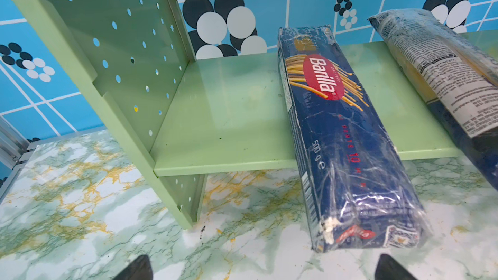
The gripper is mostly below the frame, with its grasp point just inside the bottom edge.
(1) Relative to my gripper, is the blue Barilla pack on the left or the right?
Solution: right
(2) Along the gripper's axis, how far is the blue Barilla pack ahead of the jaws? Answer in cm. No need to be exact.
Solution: 4
